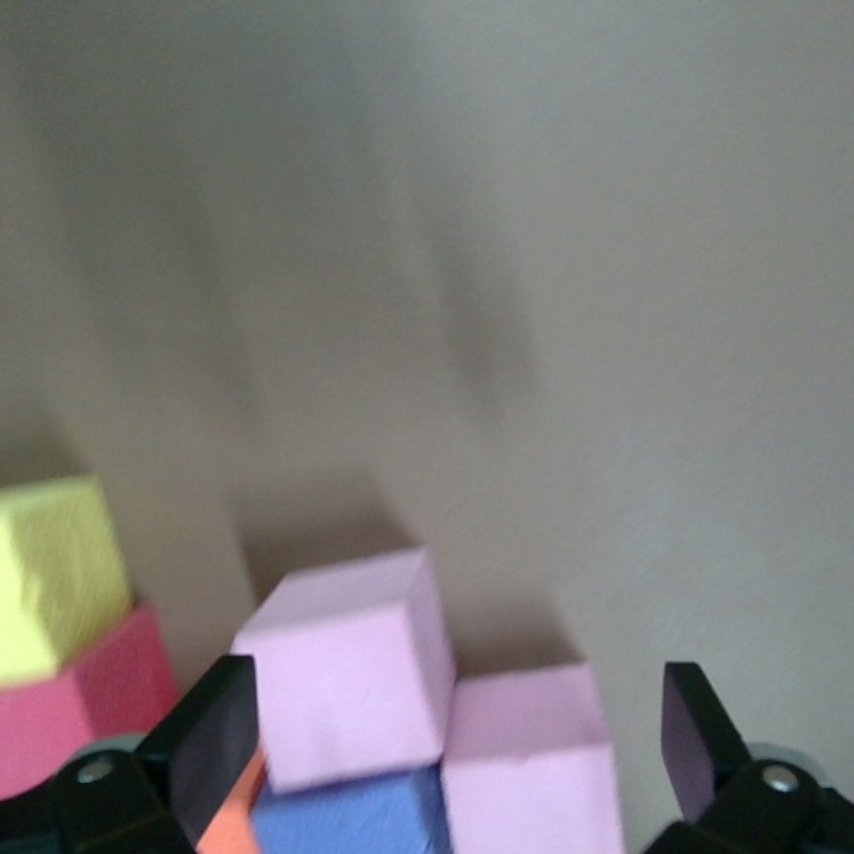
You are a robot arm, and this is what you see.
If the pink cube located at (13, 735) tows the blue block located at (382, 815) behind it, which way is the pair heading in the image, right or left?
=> left
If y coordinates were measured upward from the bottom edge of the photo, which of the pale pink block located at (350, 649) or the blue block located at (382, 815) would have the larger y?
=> the pale pink block
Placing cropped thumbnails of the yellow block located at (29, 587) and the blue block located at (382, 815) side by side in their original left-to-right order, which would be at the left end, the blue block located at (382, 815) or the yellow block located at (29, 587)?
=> the yellow block
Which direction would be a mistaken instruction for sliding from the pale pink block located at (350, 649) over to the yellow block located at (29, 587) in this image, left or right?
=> right
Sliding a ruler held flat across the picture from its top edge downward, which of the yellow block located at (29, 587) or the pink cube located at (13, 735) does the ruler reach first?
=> the yellow block
